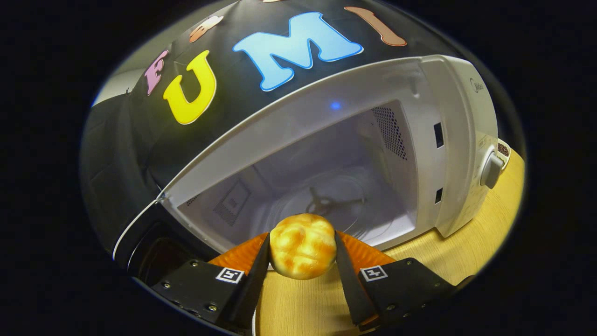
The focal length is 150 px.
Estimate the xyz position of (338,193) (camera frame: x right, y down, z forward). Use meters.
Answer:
(0.071, 0.044, 0.297)

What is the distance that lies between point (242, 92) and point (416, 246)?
58.5 cm

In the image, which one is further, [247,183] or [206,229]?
[247,183]

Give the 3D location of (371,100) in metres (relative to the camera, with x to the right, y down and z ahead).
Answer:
(0.043, -0.053, 0.079)

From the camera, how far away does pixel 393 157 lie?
0.15m

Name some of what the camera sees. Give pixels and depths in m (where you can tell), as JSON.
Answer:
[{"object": "table", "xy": [466, 247]}, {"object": "open microwave", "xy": [326, 154]}, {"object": "bread roll", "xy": [303, 246], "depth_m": 0.108}]

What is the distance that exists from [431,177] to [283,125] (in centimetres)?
13.7

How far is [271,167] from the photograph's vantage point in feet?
1.31

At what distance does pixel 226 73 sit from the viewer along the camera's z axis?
0.35 meters

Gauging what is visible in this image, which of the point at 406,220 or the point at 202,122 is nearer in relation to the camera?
the point at 406,220

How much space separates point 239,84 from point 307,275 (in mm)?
536

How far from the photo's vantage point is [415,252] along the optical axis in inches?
5.31

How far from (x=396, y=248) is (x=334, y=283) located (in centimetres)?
10.4

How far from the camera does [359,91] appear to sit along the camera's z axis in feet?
0.25

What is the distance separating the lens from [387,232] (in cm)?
16.6

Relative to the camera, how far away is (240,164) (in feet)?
0.36

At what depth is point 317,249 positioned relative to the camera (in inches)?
4.15

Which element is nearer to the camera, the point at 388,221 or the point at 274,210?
the point at 388,221
